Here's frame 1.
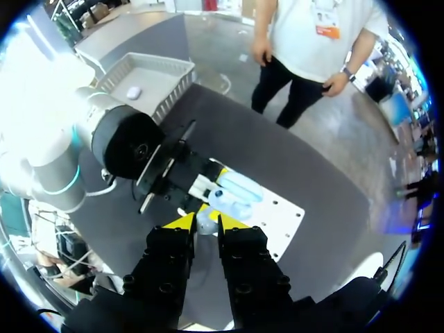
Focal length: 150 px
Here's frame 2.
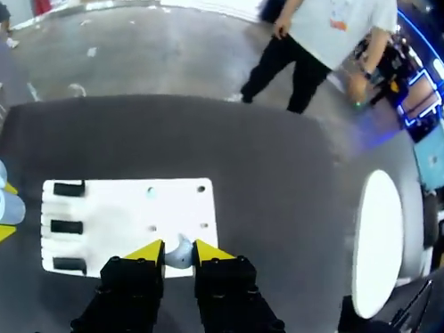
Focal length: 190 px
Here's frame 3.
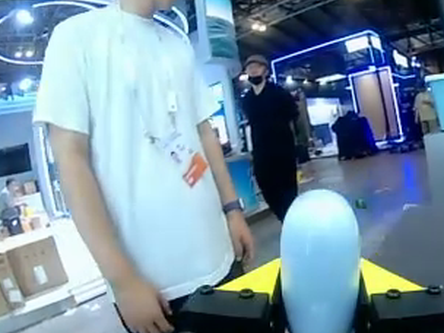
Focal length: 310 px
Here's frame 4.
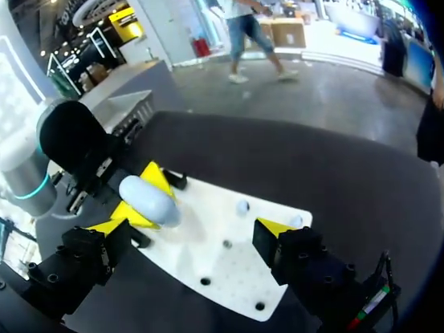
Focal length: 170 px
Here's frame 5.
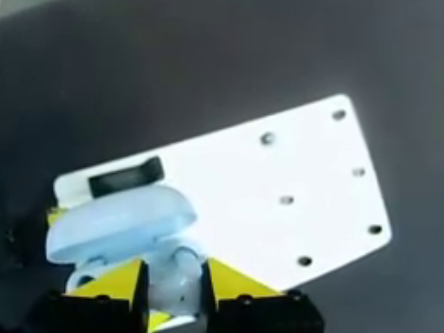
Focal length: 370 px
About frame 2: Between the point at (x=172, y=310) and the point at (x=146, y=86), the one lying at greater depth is the point at (x=146, y=86).
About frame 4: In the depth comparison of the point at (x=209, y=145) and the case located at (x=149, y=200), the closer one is the case located at (x=149, y=200).
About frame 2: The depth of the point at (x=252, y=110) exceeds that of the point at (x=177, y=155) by 9.6 centimetres.
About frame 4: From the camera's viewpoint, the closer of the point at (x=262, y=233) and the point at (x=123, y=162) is the point at (x=262, y=233).
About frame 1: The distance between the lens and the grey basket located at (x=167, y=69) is 41.6 centimetres.
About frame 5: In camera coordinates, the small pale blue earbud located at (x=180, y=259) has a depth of 11.2 centimetres.
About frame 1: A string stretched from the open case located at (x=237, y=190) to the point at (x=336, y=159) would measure 148.9 centimetres.
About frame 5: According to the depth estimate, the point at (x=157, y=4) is 34.4 centimetres from the camera.
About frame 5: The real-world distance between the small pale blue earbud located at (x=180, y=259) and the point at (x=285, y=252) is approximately 23.2 centimetres.
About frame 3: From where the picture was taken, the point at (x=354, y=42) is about 519.0 centimetres away.
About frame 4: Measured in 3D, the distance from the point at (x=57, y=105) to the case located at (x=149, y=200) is 12.9 centimetres.
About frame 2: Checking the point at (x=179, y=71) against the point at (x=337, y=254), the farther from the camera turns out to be the point at (x=179, y=71).
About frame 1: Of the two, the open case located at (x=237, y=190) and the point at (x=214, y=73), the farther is the point at (x=214, y=73).
